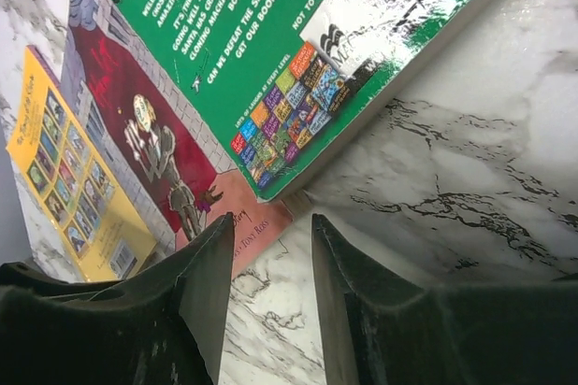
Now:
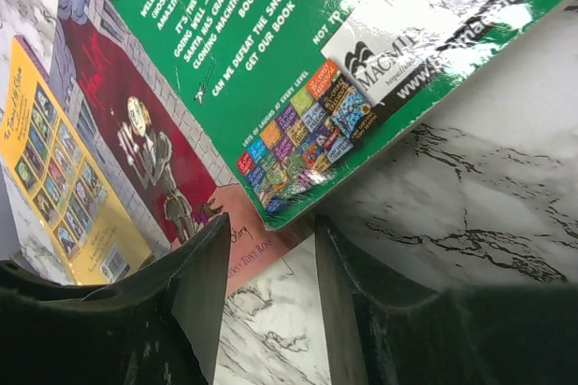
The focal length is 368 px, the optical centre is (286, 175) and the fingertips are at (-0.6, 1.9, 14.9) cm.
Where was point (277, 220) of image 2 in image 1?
[268, 193]
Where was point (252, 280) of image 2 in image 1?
[250, 263]
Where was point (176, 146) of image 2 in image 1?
[179, 138]
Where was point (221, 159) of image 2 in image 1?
[220, 147]
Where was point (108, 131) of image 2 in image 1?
[115, 129]
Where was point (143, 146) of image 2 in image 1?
[148, 141]
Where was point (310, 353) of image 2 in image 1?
[307, 329]
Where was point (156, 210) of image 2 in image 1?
[161, 202]
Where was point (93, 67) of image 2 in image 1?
[102, 70]
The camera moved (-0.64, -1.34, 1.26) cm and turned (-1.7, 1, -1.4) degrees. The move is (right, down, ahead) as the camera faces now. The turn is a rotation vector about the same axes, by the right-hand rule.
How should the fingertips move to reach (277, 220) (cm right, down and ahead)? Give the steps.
Same point in image 1: (268, 193)
Lens distortion: small
Corrected for the turn = (268, 193) rotated by (1.7, -1, 1.4) degrees = (261, 182)
Parallax in y = 182 − 220 = -38 px
Pixels from centre = 182 − 175 = 7 px
Depth = (focal length × move down − pixels from centre × move ahead) ÷ parallax = (368 × (-1.34) − 7 × 1.26) ÷ (-38) = (-493.12 − 8.82) ÷ (-38) = -501.94 ÷ (-38) = 13.2 cm
Right of the camera = (x − centre x) × depth ÷ focal length = (277 − 286) × 13.2 ÷ 368 = -0.3 cm
Down from the camera = (y − centre y) × depth ÷ focal length = (220 − 175) × 13.2 ÷ 368 = 1.6 cm
From the fingertips = (right, down, depth) − fingertips = (-0.3, 1.6, 13.2) − (-0.6, 1.9, 14.9) = (0.3, -0.3, -1.7) cm
Between the fingers? maybe
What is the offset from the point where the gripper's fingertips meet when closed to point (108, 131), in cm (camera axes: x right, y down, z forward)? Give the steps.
Same point in image 1: (115, 129)
Lens distortion: small
Corrected for the turn = (115, 129) rotated by (1.7, -1, 1.4) degrees = (108, 113)
Parallax in y = 113 − 131 = -18 px
Pixels from centre = 113 − 175 = -62 px
Depth = (focal length × move down − pixels from centre × move ahead) ÷ parallax = (368 × (-1.34) − (-62) × 1.26) ÷ (-18) = (-493.12 − (-78.12)) ÷ (-18) = -415 ÷ (-18) = 23.1 cm
Right of the camera = (x − centre x) × depth ÷ focal length = (108 − 286) × 23.1 ÷ 368 = -11.2 cm
Down from the camera = (y − centre y) × depth ÷ focal length = (131 − 175) × 23.1 ÷ 368 = -2.8 cm
From the fingertips = (right, down, depth) − fingertips = (-11.2, -2.8, 23.1) − (-0.6, 1.9, 14.9) = (-10.6, -4.7, 8.2) cm
Between the fingers? no
